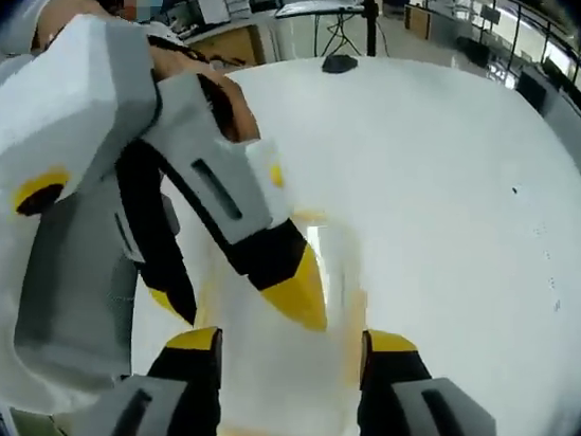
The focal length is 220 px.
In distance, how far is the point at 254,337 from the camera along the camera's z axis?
0.195 meters

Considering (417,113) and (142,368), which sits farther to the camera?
(417,113)

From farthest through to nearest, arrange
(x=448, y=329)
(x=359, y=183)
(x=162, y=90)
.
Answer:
(x=359, y=183), (x=448, y=329), (x=162, y=90)

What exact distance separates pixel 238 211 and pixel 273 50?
2113 millimetres

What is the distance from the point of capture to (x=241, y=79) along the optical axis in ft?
1.572

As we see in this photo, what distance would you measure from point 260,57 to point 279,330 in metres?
2.071

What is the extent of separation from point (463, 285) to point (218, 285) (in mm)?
275

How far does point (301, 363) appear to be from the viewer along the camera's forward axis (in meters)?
0.177

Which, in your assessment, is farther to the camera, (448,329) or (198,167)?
(448,329)

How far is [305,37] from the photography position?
5.633 feet

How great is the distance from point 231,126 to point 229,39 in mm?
1873

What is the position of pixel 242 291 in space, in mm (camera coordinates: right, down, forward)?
(-50, 77, 221)

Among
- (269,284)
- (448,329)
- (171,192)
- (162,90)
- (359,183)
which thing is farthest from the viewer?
(171,192)

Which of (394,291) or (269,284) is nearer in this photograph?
(269,284)

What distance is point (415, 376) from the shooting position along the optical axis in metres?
0.054

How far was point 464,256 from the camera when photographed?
7.88 inches

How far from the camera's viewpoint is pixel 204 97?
64 mm

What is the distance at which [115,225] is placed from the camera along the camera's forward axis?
11.0 cm

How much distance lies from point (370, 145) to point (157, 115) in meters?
0.295

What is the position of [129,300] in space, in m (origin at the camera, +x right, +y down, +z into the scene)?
(-0.230, 0.116, 0.242)

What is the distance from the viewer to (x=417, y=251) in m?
0.214

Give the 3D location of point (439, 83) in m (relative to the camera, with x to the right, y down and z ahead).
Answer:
(0.382, -0.347, 0.395)

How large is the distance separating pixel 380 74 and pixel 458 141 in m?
0.258
